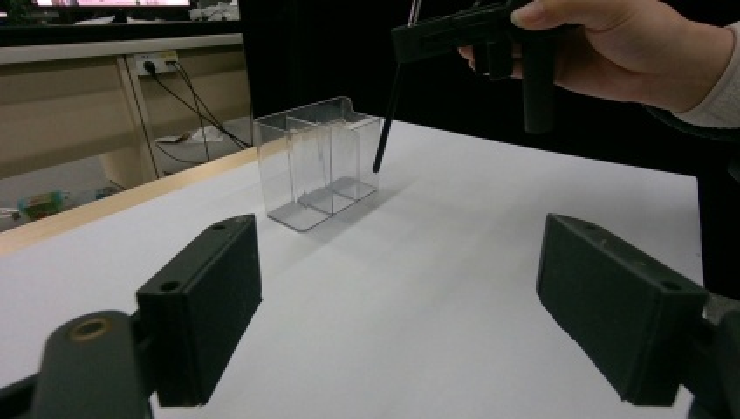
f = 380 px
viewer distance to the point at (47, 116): 1.29 m
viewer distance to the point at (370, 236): 0.37 m
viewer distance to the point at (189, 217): 0.39 m
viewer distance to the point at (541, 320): 0.27 m
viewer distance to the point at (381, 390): 0.22 m
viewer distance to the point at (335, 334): 0.26 m
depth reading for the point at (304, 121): 0.37 m
